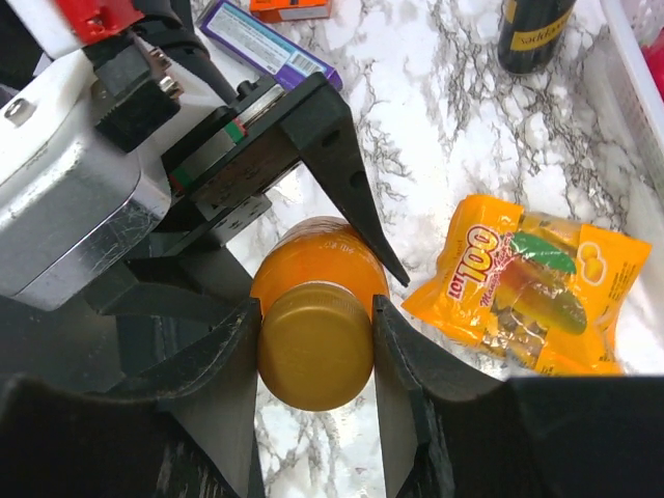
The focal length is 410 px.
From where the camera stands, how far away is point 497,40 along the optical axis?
0.447m

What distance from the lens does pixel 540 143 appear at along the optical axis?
422mm

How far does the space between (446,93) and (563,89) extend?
0.120 metres

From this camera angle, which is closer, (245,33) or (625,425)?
(625,425)

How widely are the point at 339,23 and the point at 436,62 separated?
0.431 feet

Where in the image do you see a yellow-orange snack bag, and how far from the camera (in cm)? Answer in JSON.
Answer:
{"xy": [530, 285], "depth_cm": 34.1}

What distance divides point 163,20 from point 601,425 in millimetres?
198

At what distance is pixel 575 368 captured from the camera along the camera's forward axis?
0.339 m

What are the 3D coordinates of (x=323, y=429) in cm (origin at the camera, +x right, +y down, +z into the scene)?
(-1.2, 19.0, 43.4)

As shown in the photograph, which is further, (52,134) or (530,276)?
(530,276)

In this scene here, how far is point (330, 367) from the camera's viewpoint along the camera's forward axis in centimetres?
13.2

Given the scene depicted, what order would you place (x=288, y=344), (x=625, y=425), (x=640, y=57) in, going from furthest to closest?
1. (x=640, y=57)
2. (x=288, y=344)
3. (x=625, y=425)

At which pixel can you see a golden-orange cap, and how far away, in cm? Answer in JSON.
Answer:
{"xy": [314, 348], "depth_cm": 13.0}

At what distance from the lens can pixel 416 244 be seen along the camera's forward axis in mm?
437

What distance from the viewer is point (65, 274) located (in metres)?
0.087

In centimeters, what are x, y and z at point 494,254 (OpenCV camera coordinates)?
(13.6, 0.3, 34.6)

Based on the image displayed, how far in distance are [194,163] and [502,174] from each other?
0.371 m

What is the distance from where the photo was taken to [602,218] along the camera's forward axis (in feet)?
1.310

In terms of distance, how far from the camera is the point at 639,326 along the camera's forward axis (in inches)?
14.95
